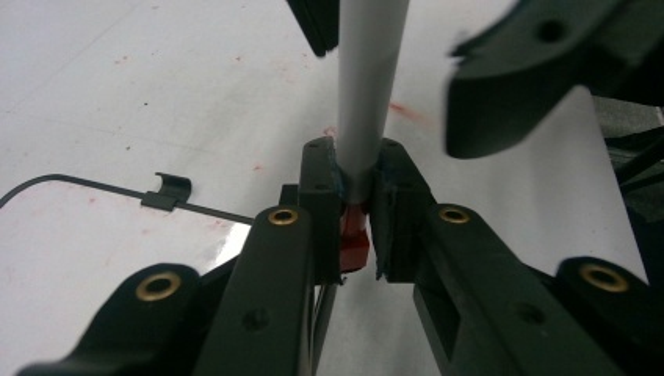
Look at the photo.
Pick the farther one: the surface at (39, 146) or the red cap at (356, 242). the surface at (39, 146)
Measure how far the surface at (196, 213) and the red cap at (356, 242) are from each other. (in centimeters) 8.6cm
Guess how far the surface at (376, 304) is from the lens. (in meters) 0.136m
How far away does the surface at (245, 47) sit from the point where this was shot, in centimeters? 24.5cm
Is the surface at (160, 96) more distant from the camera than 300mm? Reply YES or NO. NO
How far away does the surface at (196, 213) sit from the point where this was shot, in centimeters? 15.7cm
